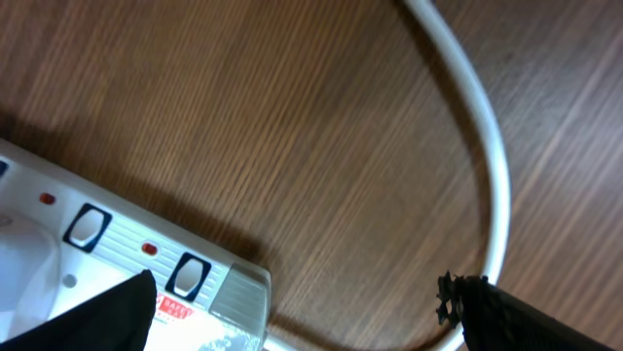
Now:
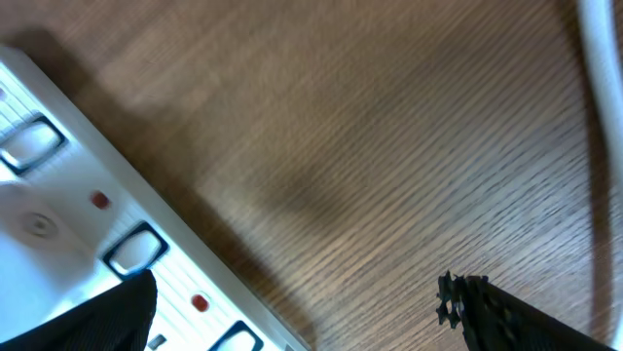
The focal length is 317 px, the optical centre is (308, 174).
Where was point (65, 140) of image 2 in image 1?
[6, 165]
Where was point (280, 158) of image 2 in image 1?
[176, 122]
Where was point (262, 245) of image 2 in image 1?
[190, 195]
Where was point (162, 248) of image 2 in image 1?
[106, 217]
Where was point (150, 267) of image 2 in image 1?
[102, 235]
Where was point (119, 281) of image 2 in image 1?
[82, 252]
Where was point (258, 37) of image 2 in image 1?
[122, 38]
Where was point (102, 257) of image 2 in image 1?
[63, 238]
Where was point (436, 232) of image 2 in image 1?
[318, 133]
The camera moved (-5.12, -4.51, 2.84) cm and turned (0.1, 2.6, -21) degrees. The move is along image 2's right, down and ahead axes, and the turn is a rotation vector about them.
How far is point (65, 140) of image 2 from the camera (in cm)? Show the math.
Match in image 1: (6, 165)
Lens distortion: small
Without the rotation = (6, 165) rotated by (-0.1, -2.6, 21) degrees = (2, 50)
Disparity in y = 50 − 140 = -90 px
Pixels from centre = 50 − 174 = -124 px
Depth = (focal length × move down − pixels from centre × move ahead) ÷ disparity = (317 × (-4.51) − (-124) × 2.84) ÷ (-90) = (-1429.67 − (-352.16)) ÷ (-90) = -1077.51 ÷ (-90) = 12.0 cm
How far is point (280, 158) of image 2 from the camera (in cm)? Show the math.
Match in image 1: (176, 122)
Lens distortion: small
Without the rotation = (176, 122) rotated by (-0.1, -2.6, 21) degrees = (187, 74)
Disparity in x = 187 − 280 = -93 px
Pixels from centre = 187 − 308 = -121 px
Depth = (focal length × move right − pixels from centre × move ahead) ÷ disparity = (317 × (-5.12) − (-121) × 2.84) ÷ (-93) = (-1623.04 − (-343.64)) ÷ (-93) = -1279.4 ÷ (-93) = 13.8 cm
